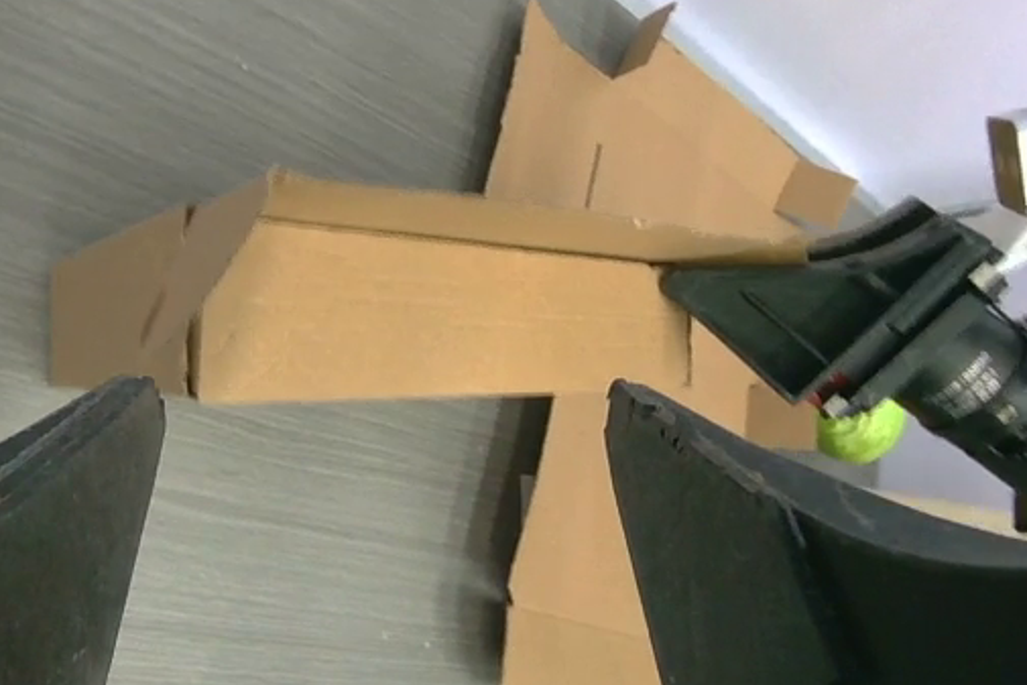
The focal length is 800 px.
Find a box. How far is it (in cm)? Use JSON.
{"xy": [301, 289], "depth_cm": 26.4}
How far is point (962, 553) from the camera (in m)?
0.066
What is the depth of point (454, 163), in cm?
54.9
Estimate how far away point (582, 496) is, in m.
0.592
